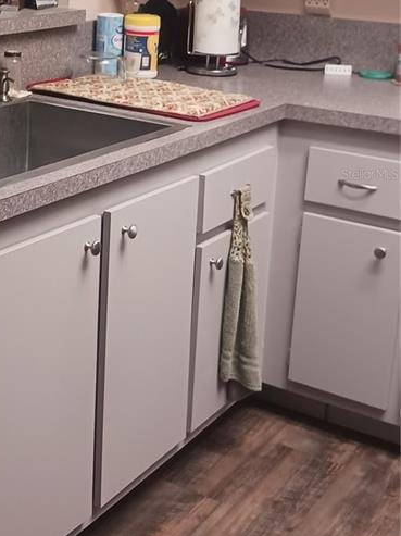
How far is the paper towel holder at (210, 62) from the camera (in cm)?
284.6
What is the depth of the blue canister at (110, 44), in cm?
270.3
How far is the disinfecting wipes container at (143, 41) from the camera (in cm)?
270.1
